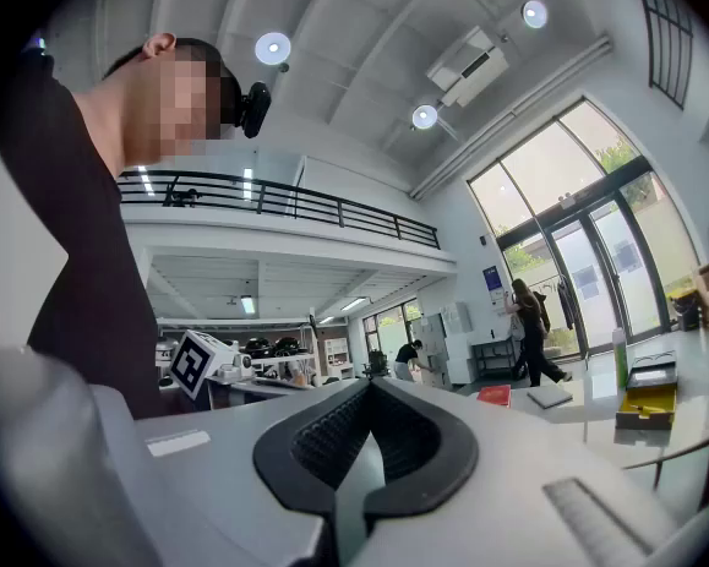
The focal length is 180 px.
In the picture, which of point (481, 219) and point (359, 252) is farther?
point (481, 219)

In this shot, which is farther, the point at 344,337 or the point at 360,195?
the point at 344,337

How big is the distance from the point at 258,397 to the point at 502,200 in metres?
4.881

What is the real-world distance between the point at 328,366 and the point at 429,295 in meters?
4.126

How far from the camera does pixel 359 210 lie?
353.3 cm

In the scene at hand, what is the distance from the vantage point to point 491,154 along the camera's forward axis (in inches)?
119.30

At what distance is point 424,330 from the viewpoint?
4.162 meters

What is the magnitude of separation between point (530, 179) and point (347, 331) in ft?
22.844

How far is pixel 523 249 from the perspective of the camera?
109.82 inches

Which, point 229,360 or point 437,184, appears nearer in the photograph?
point 229,360

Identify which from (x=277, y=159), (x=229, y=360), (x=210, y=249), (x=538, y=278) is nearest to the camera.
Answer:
(x=229, y=360)

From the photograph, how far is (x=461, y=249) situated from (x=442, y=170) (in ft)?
6.448

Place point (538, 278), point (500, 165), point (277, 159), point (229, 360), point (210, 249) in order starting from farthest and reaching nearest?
point (277, 159), point (500, 165), point (538, 278), point (210, 249), point (229, 360)

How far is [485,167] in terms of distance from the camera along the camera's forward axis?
3365 millimetres

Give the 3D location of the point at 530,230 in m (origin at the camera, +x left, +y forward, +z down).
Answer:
(-3.380, 2.612, -1.059)

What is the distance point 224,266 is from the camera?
272.3 centimetres

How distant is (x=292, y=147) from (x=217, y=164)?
2.748m

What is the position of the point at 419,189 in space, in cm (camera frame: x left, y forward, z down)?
(-165.1, 434.2, -247.4)

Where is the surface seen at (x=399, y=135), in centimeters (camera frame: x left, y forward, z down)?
(-108.4, 392.5, -381.3)

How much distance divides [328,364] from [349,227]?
4.864 meters

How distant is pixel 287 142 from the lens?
330.8 cm

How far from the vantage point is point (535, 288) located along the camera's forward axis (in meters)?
2.427

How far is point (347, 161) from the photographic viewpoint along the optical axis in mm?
3799
